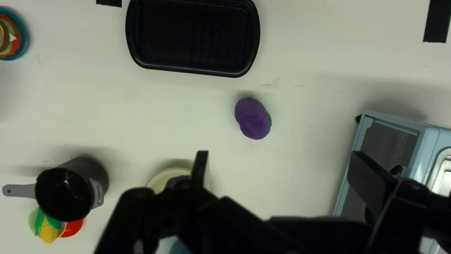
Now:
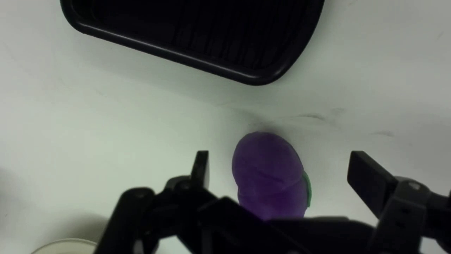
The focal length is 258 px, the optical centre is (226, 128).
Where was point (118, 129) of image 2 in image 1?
[173, 113]
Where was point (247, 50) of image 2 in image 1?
[228, 60]
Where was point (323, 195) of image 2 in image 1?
[278, 120]
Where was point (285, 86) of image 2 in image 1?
[250, 73]
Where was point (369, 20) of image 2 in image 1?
[281, 35]
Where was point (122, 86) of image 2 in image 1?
[169, 91]
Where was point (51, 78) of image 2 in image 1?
[129, 95]
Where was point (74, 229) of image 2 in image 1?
[161, 169]
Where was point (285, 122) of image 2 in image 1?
[254, 91]
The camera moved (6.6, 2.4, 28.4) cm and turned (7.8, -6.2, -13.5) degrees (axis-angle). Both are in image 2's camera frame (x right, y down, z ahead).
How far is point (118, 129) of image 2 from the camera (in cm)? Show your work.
Match in image 1: (173, 113)
Lens distortion: small
Without the rotation = (173, 113) rotated by (-7.8, 6.2, 13.5) degrees = (202, 139)
Disparity in x = 202 - 118 = 84 px
Pixels from centre = 202 - 226 = -24 px
Depth = (focal length * move right - pixels from centre * move ahead) / disparity = (258 * 6.6 - (-24) * 28.4) / 84 = (1702.8 - (-681.6)) / 84 = 2384.4 / 84 = 28.4 cm
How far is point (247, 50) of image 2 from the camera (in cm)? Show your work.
Match in image 1: (228, 60)
Lens distortion: small
Without the rotation = (228, 60) rotated by (-7.8, 6.2, 13.5) degrees = (267, 101)
Disparity in y = 101 - 50 = 51 px
Pixels from centre = 101 - 128 = -27 px
Depth = (focal length * move down - pixels from centre * move ahead) / disparity = (258 * 2.4 - (-27) * 28.4) / 51 = (619.2 - (-766.8)) / 51 = 1386 / 51 = 27.2 cm
